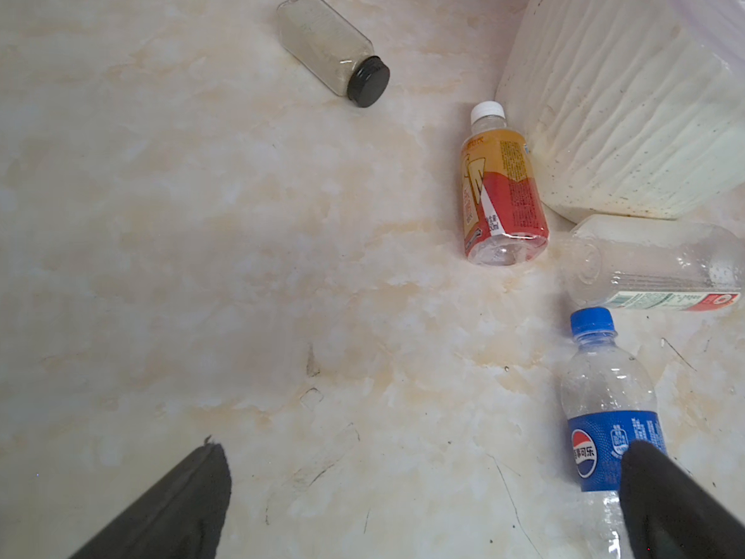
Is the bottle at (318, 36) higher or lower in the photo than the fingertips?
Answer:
The bottle at (318, 36) is higher in the photo.
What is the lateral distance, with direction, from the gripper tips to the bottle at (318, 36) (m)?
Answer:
I'd say 0.085 metres to the left.
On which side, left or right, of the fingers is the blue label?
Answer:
I'd say right.
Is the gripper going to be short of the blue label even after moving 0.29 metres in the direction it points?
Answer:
no
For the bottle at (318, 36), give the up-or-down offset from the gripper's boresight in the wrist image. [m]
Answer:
That's 0.064 metres up, gripper frame.
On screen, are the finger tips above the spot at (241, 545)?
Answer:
Yes.
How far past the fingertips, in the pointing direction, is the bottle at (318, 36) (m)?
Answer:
Looks like 0.334 metres.
